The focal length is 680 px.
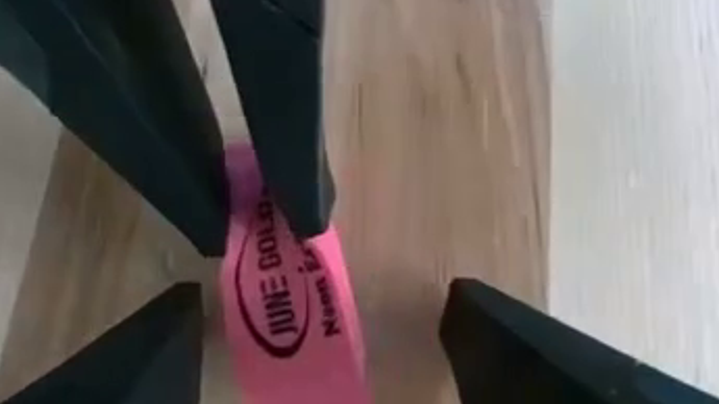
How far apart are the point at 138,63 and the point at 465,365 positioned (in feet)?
0.207

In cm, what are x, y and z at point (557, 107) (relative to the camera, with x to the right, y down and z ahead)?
(3.6, -1.8, 13.2)

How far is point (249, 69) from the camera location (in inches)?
3.24

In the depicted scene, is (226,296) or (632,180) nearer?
(226,296)

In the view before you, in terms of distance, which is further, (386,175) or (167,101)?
(386,175)

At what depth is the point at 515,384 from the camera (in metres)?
0.087

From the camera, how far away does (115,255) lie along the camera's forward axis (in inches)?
4.49

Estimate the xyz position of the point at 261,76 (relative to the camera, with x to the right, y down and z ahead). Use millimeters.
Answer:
(-12, -16, 83)

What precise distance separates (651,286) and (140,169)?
0.088 m

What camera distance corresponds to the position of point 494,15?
137mm

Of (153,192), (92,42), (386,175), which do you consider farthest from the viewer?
(386,175)

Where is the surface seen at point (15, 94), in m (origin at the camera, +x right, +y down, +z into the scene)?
(-0.065, -0.020, 0.121)

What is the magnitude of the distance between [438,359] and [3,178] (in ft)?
0.273

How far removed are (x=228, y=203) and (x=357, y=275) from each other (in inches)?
1.02

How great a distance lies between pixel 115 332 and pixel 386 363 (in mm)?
49

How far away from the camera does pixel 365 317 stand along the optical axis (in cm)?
11.5

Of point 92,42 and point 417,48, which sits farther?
point 417,48

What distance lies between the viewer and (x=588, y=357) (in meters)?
0.082

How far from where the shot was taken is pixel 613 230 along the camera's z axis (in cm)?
12.5

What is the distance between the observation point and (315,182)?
10.1cm

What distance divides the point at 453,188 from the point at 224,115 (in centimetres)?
4.4

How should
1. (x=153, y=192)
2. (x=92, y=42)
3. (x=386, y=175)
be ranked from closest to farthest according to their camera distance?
(x=92, y=42)
(x=153, y=192)
(x=386, y=175)

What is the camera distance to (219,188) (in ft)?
0.346
